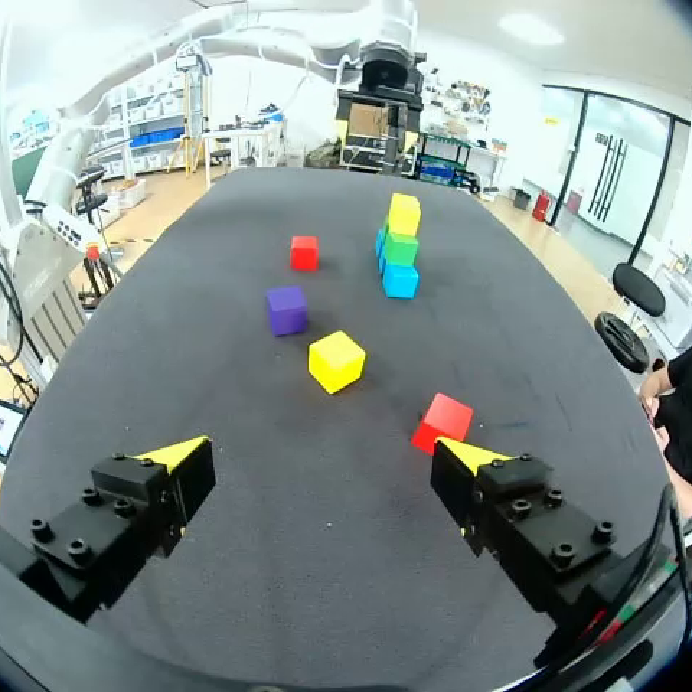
Operator: Teleop here, how wide is the yellow cube near (335, 356) so I can set the jaws?
Robot: approximately 41 millimeters
Operator: Would a 20 millimeters slot accommodate the purple cube near (287, 309) widthwise? True or false?
Robot: false
Operator: Estimate the distance from the camera to the blue cube near (400, 280).
Robot: approximately 317 millimeters
Operator: Depth-wise, which is further back, the red cube near (447, 418) or the yellow cube near (335, 356)?
Robot: the yellow cube
